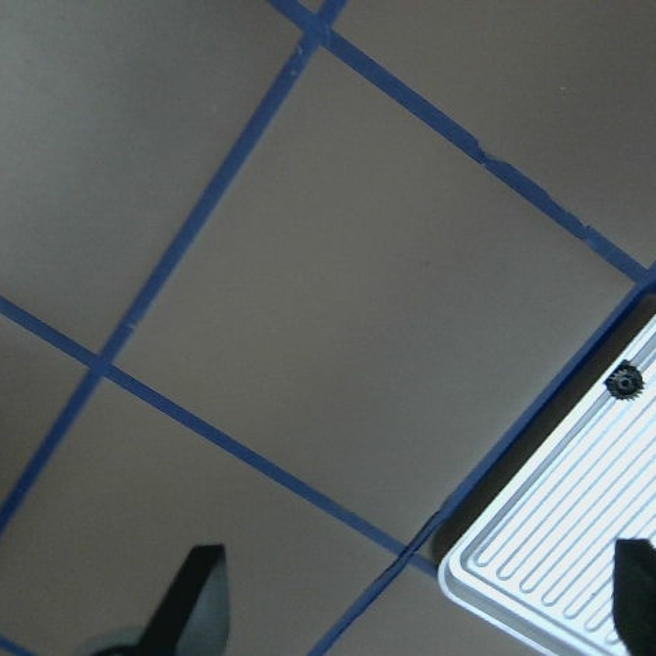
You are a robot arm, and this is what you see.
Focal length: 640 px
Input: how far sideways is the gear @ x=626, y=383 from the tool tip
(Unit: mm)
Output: Right 144 mm
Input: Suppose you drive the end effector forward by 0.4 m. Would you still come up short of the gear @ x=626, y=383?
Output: No
